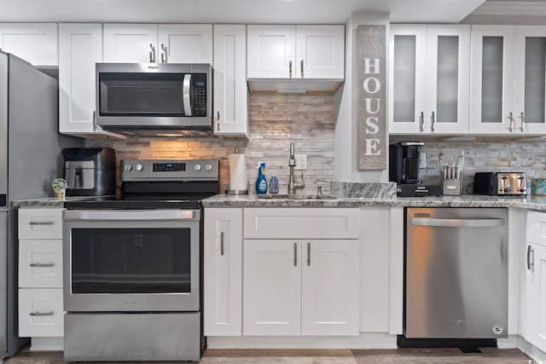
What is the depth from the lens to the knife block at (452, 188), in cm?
277.1
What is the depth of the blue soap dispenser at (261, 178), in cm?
288.1
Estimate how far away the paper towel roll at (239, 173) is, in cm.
285.0
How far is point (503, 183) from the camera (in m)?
2.688
